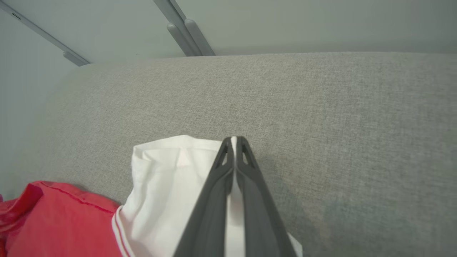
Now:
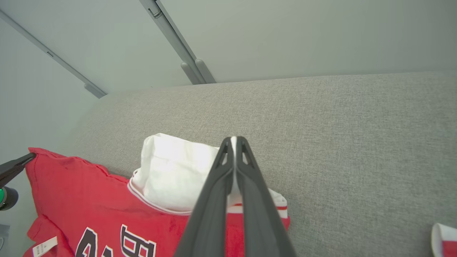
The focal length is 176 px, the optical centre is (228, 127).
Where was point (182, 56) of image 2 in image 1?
[167, 15]
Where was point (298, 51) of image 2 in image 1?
[324, 9]
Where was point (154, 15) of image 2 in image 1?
out of view
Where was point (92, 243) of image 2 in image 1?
out of view
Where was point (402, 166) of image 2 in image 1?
out of view
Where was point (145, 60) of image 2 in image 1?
[123, 21]
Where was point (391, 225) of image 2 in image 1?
out of view
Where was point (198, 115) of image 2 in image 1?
[175, 112]
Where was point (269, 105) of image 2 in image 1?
[291, 104]
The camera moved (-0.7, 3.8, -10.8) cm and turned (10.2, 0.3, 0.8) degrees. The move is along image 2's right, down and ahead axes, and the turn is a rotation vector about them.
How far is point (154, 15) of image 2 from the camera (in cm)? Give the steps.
In image 1: out of view, so can't triangulate
Depth by eye ~ 51.6 cm
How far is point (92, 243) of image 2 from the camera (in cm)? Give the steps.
In image 1: out of view, so can't triangulate
Depth by eye ~ 22.1 cm
